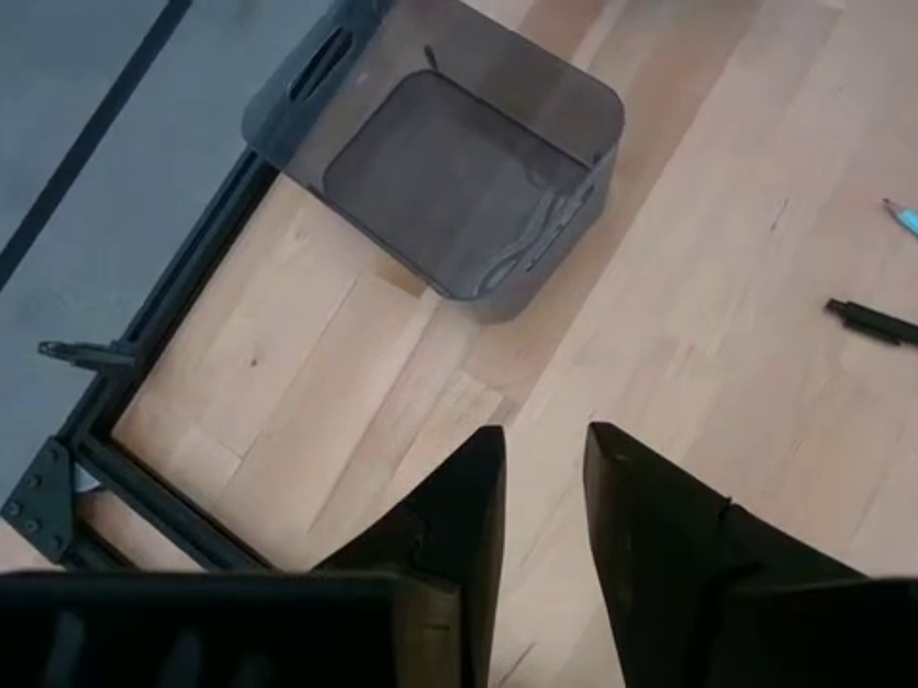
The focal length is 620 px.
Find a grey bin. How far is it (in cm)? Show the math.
Pixel: (444, 130)
Edge pixels: (366, 234), (518, 37)
Span in pixels = √((518 - 366)² + (234 - 37)²) = 249 px
Real span ≈ 15.5 cm
Distance = focal length × real span / span in pixels = 620 × 15.5 / 249 = 38.6 cm
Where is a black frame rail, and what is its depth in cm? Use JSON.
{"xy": [41, 507], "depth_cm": 39.5}
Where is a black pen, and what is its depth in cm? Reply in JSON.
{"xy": [865, 322], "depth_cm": 33.4}
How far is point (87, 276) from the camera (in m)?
1.541
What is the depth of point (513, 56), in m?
0.364
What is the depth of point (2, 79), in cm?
176.1
